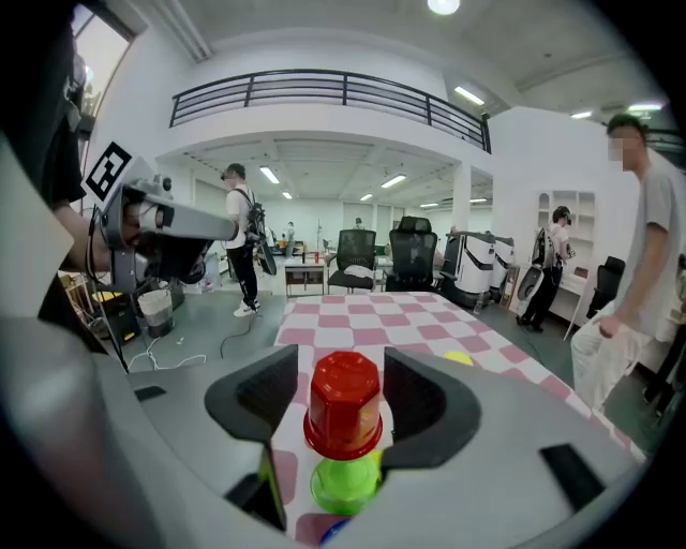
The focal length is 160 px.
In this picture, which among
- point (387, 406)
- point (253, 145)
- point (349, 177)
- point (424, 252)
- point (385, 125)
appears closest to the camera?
point (387, 406)

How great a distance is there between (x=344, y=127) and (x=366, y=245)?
1756 mm

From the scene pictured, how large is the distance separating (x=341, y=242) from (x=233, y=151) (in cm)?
301.8

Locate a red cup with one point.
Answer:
(343, 414)

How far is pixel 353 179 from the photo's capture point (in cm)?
445.3

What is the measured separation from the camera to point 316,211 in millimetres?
5129

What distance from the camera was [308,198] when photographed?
16.310 feet

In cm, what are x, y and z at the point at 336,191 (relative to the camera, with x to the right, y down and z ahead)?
(-10.3, -251.0, 494.0)

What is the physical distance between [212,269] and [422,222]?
381.9 centimetres

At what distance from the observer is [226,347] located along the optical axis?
48.72 inches

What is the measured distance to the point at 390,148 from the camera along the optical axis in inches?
102.98

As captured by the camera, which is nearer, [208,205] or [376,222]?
[208,205]

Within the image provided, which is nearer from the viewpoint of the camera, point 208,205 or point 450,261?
point 450,261

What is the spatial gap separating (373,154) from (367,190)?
7.262 ft

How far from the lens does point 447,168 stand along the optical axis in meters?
2.996

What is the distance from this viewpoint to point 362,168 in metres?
3.684

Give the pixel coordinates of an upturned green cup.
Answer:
[345,484]

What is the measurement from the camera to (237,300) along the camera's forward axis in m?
2.260

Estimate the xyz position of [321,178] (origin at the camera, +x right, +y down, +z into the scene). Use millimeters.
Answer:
(-562, -2798, 4613)
